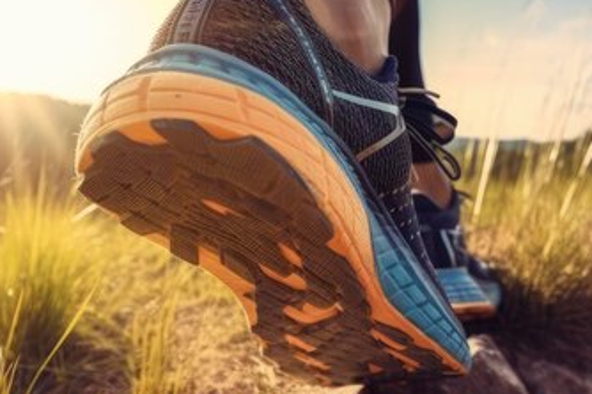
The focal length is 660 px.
Depth to the orange midsole seen at x=279, y=135, please. Tell me briefly. It's about 12.3 inches away.
Depth to the spot at x=190, y=144, please. Tell me briefly. It's about 11.7 inches away.
Depth to the spot at x=146, y=139, please. Tell me briefly. It's about 11.7 inches away.
Depth to the spot at x=197, y=25, please. Tell me briefly. It's about 13.4 inches away.
Depth to the spot at x=305, y=203, please. Tell me briefly. It's about 12.2 inches away.
What is the distance between the spot at x=305, y=203 and the orange midsole seen at x=279, y=135, measured point to point? Tell me briefly. Estimated: 1.3 inches.
